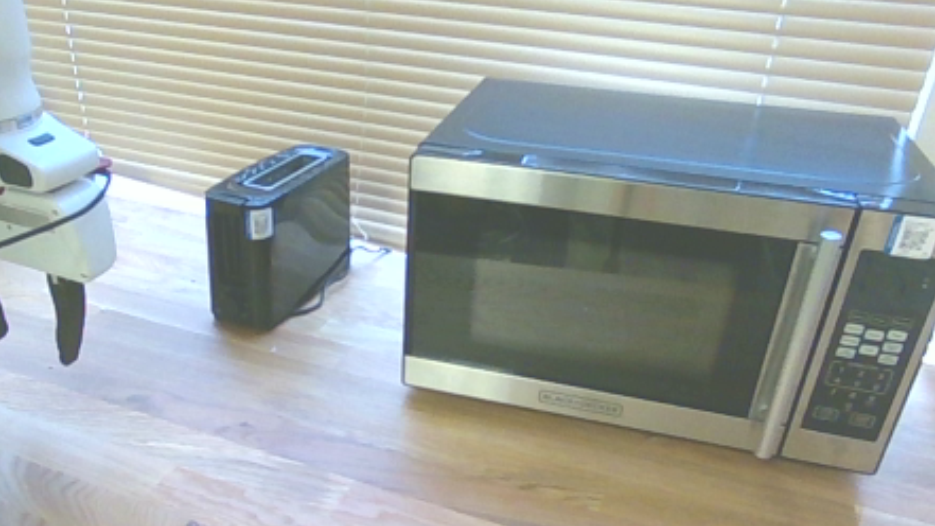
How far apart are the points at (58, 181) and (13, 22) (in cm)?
11.5
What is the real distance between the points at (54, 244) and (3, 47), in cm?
14.7
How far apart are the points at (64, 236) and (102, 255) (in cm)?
3.2
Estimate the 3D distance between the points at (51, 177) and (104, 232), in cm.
6.3
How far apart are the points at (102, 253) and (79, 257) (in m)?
0.021
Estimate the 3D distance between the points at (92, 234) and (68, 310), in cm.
9.0
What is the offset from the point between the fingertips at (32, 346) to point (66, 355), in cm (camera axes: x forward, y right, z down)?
-2.9, 4.1, 0.7
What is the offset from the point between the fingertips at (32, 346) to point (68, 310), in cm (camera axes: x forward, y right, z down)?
-5.2, 5.1, -3.1
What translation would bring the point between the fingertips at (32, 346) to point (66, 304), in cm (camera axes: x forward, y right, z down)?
-5.8, 5.1, -3.6
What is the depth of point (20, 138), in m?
0.628
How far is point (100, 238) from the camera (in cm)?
65.7
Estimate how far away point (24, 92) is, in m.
0.629
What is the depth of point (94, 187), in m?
0.653
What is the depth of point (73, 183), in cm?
63.4
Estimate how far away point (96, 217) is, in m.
0.651
